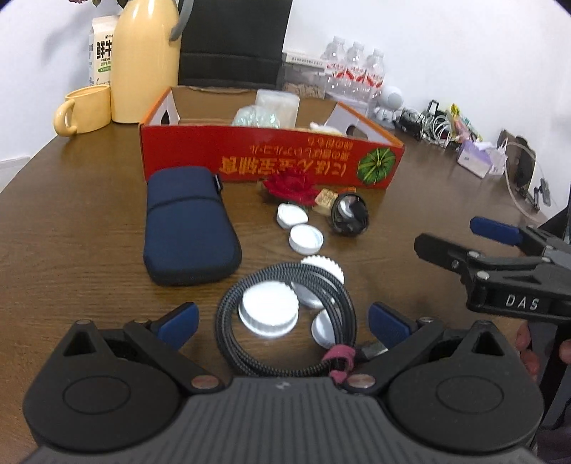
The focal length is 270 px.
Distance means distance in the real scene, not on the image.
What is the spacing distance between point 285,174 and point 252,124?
0.099 m

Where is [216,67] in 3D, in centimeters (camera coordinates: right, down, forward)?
(-15.1, -38.3, 49.3)

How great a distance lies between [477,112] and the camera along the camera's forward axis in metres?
0.772

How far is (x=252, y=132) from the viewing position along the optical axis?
0.257 metres

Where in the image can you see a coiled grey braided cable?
(224, 319)

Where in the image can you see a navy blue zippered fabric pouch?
(190, 232)

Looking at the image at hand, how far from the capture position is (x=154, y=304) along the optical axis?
16.6 centimetres

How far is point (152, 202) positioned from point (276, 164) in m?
0.144

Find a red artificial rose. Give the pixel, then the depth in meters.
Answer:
[291,187], 0.265 meters

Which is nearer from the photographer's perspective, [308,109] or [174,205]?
[174,205]

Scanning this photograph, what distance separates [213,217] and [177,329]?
110 mm

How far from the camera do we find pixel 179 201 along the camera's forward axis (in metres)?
0.209

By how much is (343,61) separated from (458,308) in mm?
682

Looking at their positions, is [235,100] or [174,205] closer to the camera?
[174,205]

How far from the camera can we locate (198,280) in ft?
0.577

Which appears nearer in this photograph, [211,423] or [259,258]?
[211,423]

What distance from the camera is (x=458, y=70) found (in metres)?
0.650

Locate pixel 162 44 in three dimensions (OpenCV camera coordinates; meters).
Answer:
(-0.210, -0.335, 0.334)

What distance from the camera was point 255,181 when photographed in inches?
11.96

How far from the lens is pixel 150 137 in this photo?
0.757ft
